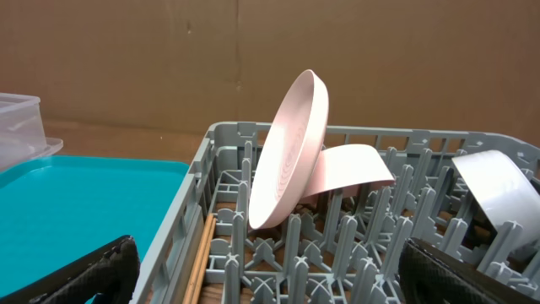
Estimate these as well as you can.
**Is the grey dish rack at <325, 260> at a distance of less than 20 cm from the tips of the gripper fingers? Return a boolean.**
false

**Relative to my gripper, is the tray at <79, 201> on the left or the right?**
left

**what's the forward distance to the tray at <79, 201> from the fingertips along the tool axis**
25.7 cm

